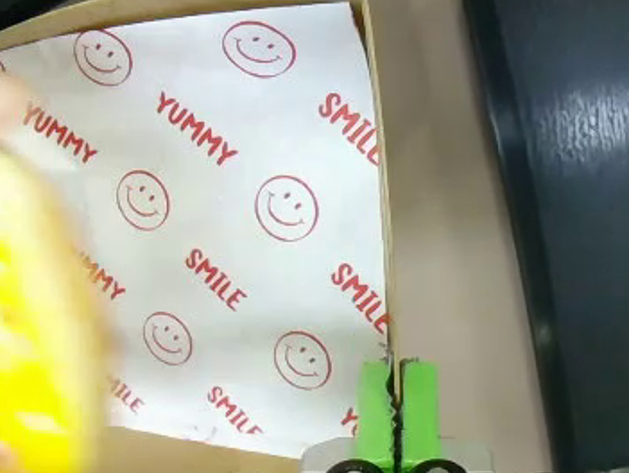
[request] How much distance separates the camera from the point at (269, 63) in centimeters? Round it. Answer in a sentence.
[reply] The camera is separated from the point at (269, 63) by 13 cm.
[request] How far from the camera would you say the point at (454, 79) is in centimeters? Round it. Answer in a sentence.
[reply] The point at (454, 79) has a depth from the camera of 38 cm.
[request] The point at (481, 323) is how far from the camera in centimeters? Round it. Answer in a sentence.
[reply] The point at (481, 323) is at a depth of 41 cm.
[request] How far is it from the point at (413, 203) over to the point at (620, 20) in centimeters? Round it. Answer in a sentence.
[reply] The Euclidean distance from the point at (413, 203) to the point at (620, 20) measures 17 cm.
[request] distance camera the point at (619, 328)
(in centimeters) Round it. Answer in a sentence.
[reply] Along the camera's viewing axis, the point at (619, 328) is 38 cm out.
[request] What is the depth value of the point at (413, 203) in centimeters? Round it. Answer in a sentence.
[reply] The range from the camera to the point at (413, 203) is 40 cm.
